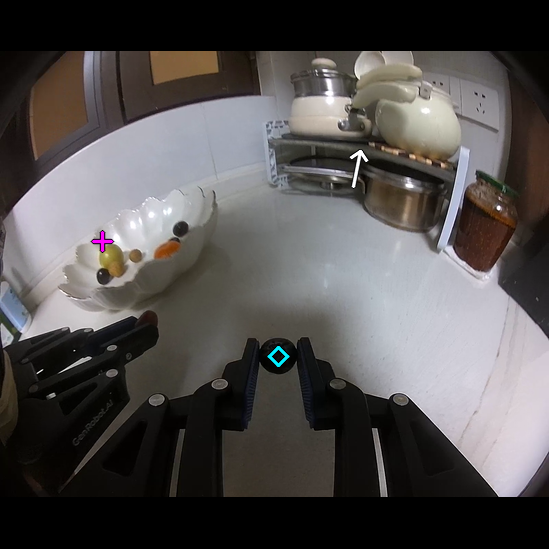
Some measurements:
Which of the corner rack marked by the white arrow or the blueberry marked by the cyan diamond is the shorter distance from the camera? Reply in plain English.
That would be the blueberry.
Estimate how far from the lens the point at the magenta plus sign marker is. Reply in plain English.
That's 29.3 centimetres.
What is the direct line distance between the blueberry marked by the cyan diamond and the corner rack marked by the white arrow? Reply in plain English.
approx 31.3 centimetres
